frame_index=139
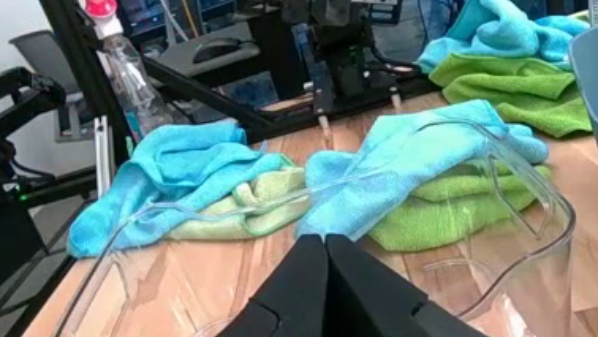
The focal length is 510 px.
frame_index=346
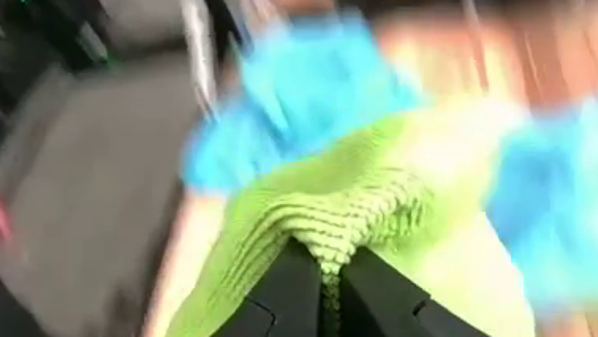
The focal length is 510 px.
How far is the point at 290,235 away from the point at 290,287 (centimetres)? 1.9 centimetres
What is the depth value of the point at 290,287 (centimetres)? 7.9 centimetres
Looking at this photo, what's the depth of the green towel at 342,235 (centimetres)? 9.2 centimetres
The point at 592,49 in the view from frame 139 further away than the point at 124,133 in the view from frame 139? No
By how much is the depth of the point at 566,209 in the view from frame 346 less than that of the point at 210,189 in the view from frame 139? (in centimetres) 21.6 centimetres
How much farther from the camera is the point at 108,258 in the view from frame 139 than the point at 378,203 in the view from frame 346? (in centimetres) 46.5 centimetres
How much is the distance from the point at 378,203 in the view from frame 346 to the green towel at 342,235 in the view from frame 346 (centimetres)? 1.0 centimetres
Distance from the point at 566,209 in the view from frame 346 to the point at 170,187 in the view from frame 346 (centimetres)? 42.4 centimetres
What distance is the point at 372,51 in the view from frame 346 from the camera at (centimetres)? 54.8 centimetres
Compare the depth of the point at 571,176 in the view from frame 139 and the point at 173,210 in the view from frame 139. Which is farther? The point at 173,210 in the view from frame 139
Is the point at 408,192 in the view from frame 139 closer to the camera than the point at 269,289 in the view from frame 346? No
